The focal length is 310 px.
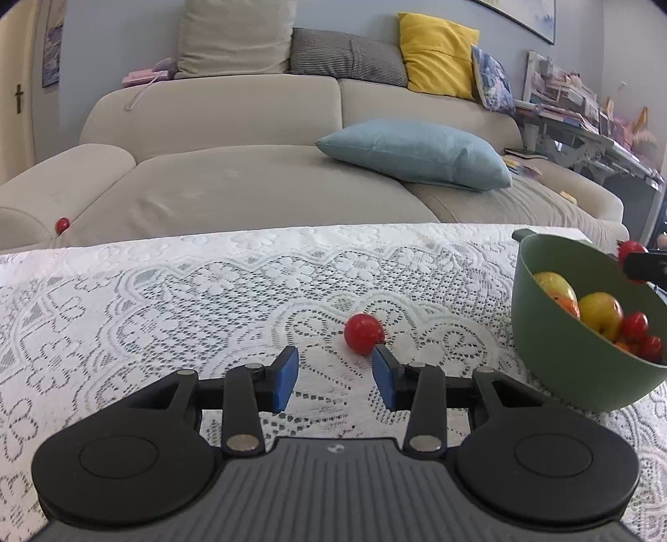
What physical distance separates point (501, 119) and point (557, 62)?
0.874m

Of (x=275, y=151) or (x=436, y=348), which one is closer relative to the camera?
(x=436, y=348)

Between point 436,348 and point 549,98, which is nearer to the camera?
point 436,348

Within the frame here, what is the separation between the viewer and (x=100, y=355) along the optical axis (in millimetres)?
193

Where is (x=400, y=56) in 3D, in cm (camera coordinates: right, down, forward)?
(27.8, -94.5, 105.8)

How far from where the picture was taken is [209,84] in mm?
869

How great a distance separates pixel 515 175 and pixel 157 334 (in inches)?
43.07

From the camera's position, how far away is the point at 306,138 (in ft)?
3.297

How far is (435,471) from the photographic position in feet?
0.161

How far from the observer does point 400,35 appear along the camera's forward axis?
105.0 cm

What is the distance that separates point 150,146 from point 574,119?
5.655ft

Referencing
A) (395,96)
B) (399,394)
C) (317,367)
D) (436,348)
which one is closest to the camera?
(399,394)

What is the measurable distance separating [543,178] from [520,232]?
1046mm

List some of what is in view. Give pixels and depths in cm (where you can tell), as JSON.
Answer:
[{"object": "light blue cushion", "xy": [417, 151], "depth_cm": 62.0}, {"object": "beige sofa", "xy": [229, 179], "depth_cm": 55.1}, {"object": "lace cloth", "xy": [166, 292]}]

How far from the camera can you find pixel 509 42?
114.7cm

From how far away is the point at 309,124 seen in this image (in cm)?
99.6

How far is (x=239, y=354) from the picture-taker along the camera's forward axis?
21.9 cm

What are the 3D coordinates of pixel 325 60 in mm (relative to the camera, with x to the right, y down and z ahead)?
(-38, -829, 972)
